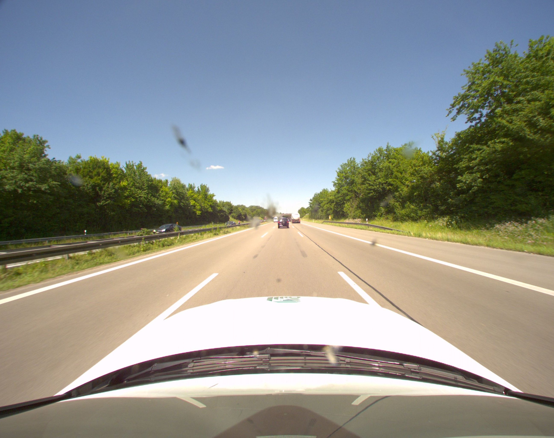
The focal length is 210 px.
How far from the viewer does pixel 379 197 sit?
104ft

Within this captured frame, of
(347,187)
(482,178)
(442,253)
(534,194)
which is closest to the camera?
(442,253)

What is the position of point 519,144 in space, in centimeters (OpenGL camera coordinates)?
(1258, 381, -1095)

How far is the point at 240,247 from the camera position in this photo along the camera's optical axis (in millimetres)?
11388

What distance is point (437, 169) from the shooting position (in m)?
18.3

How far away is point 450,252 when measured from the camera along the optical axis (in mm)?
8421

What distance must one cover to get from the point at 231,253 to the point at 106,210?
1486 inches

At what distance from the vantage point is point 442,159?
64.9 ft

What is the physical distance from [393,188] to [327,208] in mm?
39423

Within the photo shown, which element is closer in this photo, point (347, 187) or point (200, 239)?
point (200, 239)

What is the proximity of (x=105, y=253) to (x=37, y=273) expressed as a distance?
3.10m

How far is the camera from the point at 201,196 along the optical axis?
74.6 m

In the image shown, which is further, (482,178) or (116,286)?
(482,178)

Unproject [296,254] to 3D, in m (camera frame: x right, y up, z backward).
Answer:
(0.67, -1.54, -8.74)

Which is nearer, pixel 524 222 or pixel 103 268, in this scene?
pixel 103 268

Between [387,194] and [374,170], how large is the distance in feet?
24.5

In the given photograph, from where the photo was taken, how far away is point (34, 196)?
2334cm

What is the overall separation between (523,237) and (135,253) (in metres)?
19.4

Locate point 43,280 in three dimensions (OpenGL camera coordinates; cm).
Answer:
(-645, -167, -564)

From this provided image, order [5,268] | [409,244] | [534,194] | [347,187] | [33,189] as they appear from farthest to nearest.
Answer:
[347,187], [33,189], [534,194], [409,244], [5,268]

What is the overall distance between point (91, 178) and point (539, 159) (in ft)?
158

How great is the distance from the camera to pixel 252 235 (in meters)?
20.1

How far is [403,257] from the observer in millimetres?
7638
